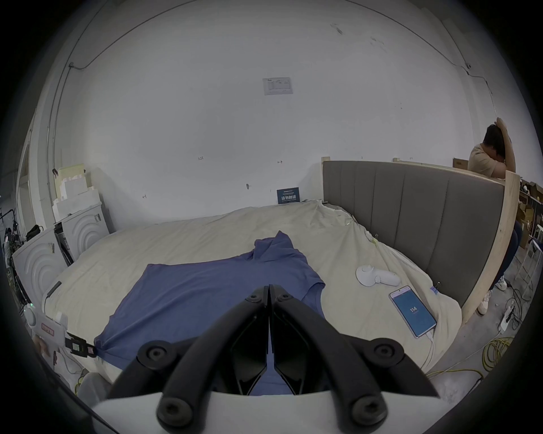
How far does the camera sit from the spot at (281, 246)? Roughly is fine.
22 inches
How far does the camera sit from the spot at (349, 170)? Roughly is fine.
29 inches
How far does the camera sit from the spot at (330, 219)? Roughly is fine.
31 inches
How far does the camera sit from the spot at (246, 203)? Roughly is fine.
50 inches
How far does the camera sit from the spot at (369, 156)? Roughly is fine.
48 inches
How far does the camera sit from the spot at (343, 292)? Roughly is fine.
14 inches
